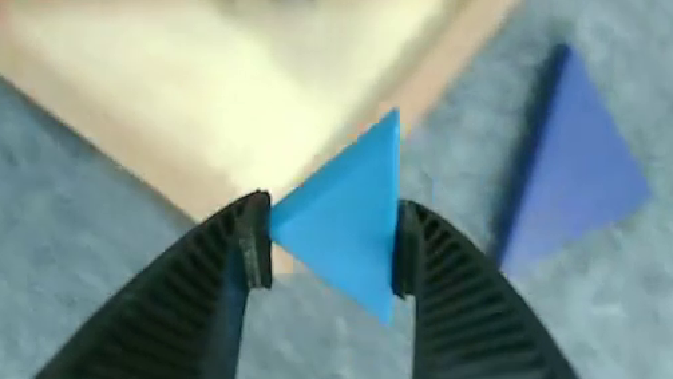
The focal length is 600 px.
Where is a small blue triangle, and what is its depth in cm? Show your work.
Pixel: (586, 182)
Edges: (532, 159), (648, 194)
Apparent size = √((648 − 532)² + (194 − 159)²) = 121 px
True size ≈ 3.2 cm
Depth = focal length × true size / apparent size = 600 × 3.2 / 121 = 15.9 cm
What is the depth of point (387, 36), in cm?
15.9
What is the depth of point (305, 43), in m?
0.16
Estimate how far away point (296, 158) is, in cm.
16.7
